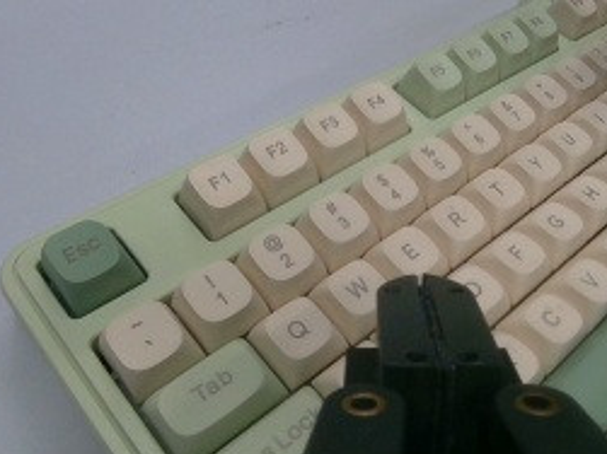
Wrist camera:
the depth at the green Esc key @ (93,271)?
4.8 in.
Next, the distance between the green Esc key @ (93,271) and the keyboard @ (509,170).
4.8 in.
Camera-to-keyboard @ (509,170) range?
6.5 in.
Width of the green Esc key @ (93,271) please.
0.7 in.
